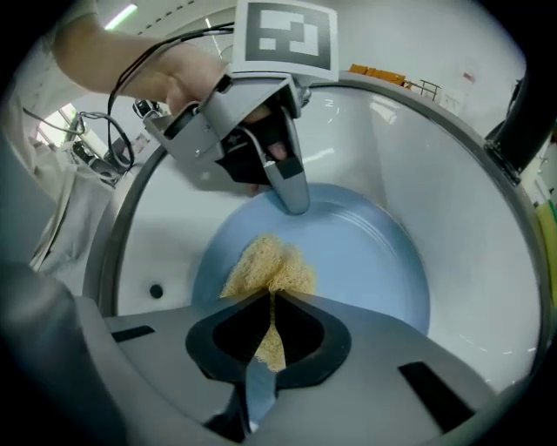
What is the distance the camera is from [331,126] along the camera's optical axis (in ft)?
0.580

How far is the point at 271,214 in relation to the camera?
0.147 meters

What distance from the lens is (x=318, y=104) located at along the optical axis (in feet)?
0.552

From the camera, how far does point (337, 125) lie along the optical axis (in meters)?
0.174

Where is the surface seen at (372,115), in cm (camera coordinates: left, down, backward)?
(-13.9, -16.0, -13.5)

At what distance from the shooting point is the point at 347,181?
0.180m

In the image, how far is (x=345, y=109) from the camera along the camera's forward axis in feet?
0.525

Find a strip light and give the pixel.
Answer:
(122,16)

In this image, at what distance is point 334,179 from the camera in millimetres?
182

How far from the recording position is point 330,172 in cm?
18.3
